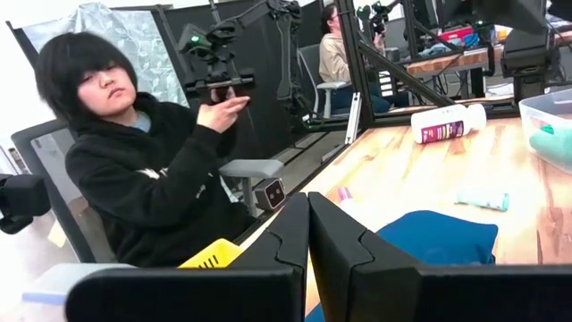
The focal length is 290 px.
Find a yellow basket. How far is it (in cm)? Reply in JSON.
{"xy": [221, 253], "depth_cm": 37.4}
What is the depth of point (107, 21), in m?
2.02
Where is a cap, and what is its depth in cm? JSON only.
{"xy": [477, 114], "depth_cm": 57.7}
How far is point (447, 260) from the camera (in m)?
0.29
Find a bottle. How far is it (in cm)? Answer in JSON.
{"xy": [443, 123], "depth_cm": 58.9}
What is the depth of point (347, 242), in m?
0.07
